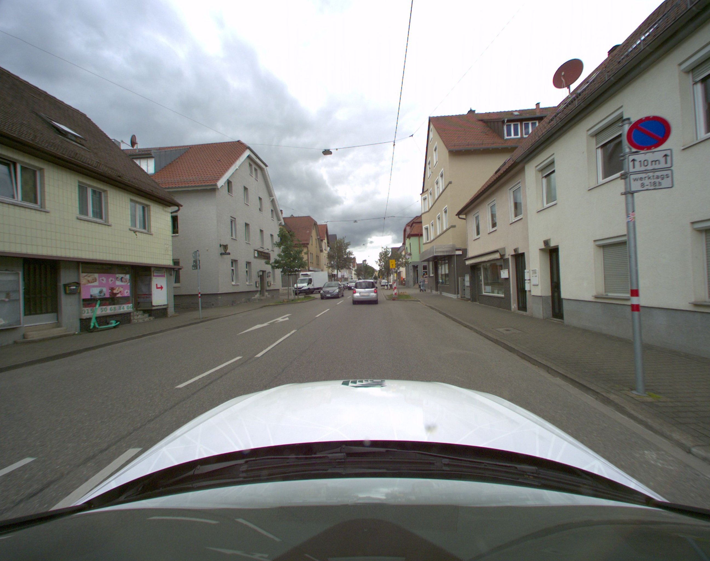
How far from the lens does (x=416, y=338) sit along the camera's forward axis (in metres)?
6.77

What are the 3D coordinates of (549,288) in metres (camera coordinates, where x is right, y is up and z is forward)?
(5.88, -0.28, 8.25)

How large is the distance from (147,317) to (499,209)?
1627 cm

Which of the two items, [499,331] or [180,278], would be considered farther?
[180,278]

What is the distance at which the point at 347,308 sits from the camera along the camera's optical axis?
47.8 feet

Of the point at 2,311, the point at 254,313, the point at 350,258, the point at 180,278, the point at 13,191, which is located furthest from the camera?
the point at 350,258

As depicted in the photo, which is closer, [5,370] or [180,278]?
[5,370]

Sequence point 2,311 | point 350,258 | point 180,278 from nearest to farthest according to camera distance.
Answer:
point 2,311
point 180,278
point 350,258

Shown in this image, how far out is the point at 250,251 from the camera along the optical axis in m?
22.1

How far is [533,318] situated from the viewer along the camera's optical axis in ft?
27.0

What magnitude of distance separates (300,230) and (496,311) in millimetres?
36521

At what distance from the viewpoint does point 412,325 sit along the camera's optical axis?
8764 millimetres

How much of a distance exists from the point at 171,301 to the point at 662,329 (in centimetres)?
1767

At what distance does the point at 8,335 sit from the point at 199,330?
4.72 metres

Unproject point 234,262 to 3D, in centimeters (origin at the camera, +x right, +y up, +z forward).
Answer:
(-932, 118, 1979)

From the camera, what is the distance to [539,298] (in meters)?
8.42

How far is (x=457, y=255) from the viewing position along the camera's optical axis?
716 inches

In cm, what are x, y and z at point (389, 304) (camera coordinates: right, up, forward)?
(178, -153, 1613)

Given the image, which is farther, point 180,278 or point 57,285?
point 180,278

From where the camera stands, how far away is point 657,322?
16.0 feet

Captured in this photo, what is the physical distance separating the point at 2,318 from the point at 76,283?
2.11 meters

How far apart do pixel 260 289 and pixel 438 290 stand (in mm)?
16281

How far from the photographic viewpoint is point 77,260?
9400 millimetres
